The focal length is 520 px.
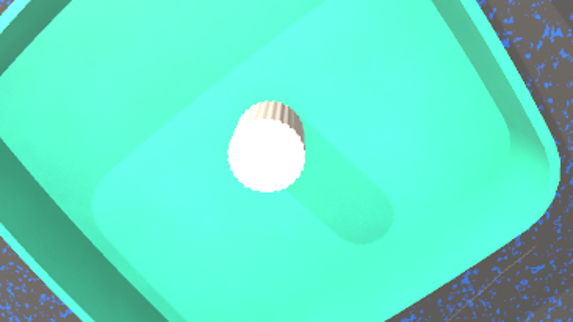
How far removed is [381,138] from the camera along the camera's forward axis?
0.592ft

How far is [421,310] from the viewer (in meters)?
0.21

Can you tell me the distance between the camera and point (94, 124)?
18.0 centimetres

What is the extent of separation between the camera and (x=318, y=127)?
18.0 cm

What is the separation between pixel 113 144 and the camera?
18.3 centimetres

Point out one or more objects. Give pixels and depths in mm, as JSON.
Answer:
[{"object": "tray", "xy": [162, 97], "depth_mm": 177}, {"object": "cap", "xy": [268, 147], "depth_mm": 155}]
